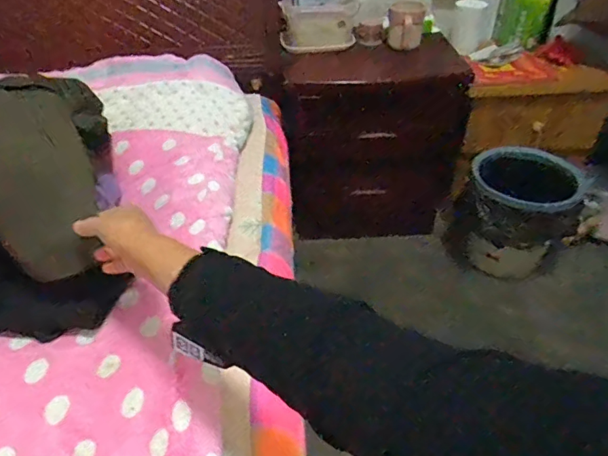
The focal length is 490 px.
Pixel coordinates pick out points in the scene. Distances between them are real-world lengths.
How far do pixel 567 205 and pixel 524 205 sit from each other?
0.440 ft

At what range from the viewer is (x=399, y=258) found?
1316 millimetres

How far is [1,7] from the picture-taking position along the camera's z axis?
3.715 ft

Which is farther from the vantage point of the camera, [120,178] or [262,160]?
[262,160]

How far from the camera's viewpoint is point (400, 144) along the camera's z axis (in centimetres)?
125.7

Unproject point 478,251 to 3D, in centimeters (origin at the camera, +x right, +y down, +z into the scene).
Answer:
(46.3, 6.1, 133.4)

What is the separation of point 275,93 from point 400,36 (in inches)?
13.82

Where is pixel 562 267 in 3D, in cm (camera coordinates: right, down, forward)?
(64.0, 9.6, 126.1)

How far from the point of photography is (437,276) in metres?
1.36

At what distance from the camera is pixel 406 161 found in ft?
4.23

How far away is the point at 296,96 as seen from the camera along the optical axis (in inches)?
49.70

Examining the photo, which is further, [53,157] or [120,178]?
[120,178]

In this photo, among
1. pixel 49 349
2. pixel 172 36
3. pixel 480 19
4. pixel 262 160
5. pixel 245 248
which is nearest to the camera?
pixel 49 349

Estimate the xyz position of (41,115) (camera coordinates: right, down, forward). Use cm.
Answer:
(-37.2, -15.9, 65.8)

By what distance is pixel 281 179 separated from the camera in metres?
1.02

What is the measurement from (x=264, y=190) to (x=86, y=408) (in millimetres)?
525

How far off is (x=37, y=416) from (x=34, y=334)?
133 mm

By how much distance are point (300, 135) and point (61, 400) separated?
97.2 cm

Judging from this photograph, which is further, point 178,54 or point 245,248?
point 178,54

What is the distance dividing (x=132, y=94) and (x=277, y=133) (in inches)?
13.44

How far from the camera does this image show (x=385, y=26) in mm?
1274

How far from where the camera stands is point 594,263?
129.1 cm

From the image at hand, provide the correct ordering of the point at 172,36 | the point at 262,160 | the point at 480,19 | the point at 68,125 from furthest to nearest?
1. the point at 480,19
2. the point at 172,36
3. the point at 262,160
4. the point at 68,125
